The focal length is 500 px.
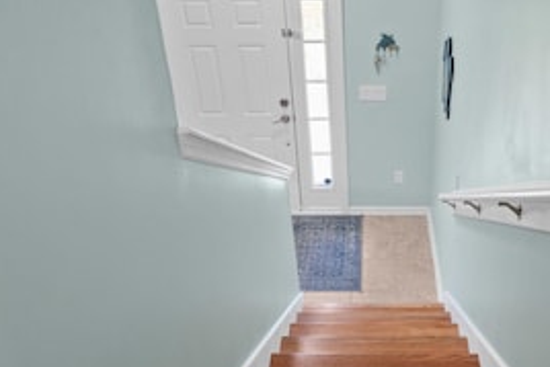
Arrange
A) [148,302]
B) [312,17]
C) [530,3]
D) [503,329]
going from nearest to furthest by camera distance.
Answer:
[148,302] < [530,3] < [503,329] < [312,17]

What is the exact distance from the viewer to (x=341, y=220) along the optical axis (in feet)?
15.7

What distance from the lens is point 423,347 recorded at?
7.63ft

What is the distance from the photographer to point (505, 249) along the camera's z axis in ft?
5.92

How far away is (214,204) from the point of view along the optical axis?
1.71 metres

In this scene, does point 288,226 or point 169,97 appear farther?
point 288,226

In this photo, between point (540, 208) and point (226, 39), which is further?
point (226, 39)

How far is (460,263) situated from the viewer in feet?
9.25

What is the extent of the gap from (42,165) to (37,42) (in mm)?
193

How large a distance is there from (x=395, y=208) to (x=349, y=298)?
4.05 feet

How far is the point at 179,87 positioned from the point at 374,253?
7.28 feet

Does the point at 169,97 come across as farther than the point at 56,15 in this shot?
Yes

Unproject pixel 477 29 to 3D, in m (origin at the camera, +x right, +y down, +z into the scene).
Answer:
(1.03, -0.78, 2.35)

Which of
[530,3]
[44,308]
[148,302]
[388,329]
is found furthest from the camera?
[388,329]

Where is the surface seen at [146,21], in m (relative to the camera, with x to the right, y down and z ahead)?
(-0.28, -0.39, 1.23)

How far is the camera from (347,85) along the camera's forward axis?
428cm

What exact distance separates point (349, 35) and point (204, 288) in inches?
120

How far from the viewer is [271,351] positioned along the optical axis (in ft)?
7.71

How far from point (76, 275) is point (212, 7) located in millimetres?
3676

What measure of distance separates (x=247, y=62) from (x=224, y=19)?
0.40 metres

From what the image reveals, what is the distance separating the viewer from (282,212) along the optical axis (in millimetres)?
2895

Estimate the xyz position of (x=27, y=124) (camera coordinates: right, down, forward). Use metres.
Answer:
(-0.36, -0.10, 0.84)

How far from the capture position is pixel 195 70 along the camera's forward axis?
177 inches
